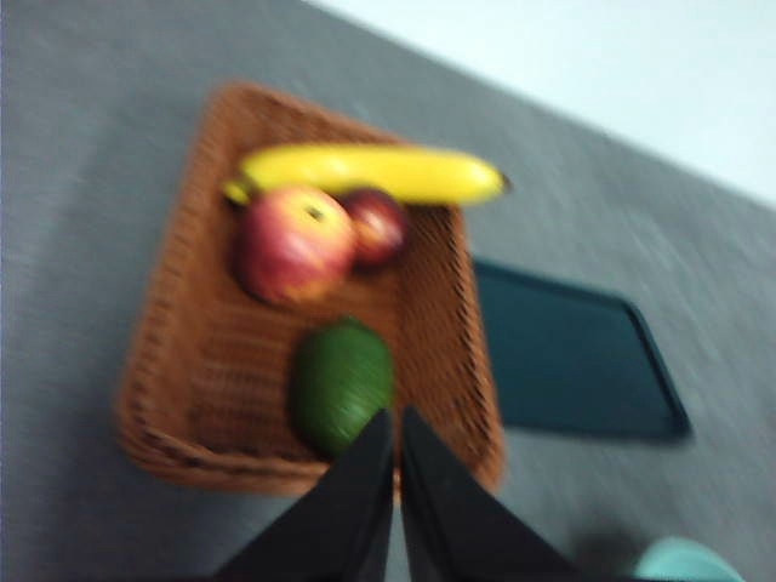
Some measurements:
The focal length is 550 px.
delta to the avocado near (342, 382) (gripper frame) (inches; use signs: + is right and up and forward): (-1, -3, 6)
